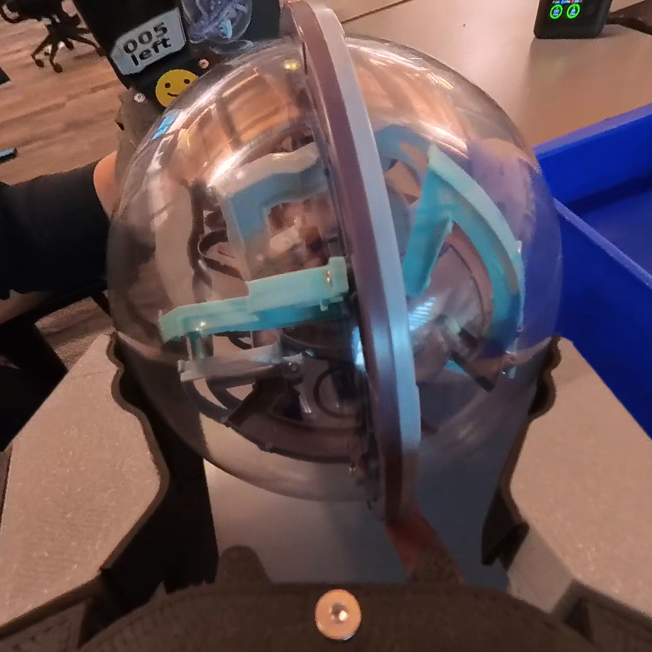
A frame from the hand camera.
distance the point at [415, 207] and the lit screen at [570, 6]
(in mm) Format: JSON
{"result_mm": 565}

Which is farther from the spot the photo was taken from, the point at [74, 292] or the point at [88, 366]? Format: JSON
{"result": "point at [74, 292]"}

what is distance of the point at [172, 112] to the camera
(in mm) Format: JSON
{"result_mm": 115}

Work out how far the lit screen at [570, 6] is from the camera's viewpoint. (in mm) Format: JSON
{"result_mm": 459}

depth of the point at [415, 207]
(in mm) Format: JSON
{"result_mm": 89}

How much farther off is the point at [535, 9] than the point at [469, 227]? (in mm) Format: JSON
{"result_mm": 458}

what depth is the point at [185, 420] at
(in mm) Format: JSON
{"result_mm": 107}

